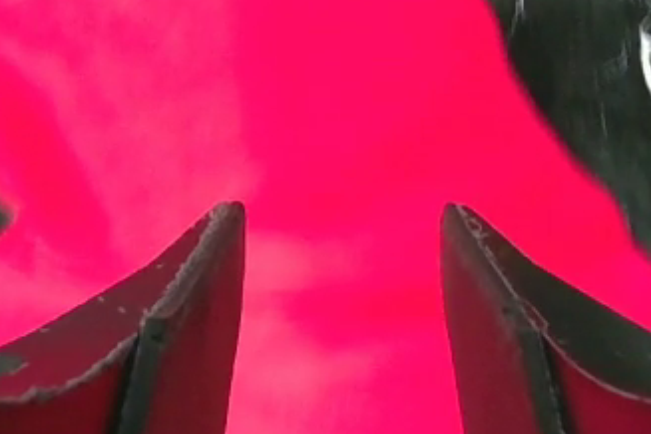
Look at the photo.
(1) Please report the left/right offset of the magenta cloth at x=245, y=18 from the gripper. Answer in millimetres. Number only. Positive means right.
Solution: -32
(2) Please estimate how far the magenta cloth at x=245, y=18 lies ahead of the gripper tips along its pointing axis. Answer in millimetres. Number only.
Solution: 115
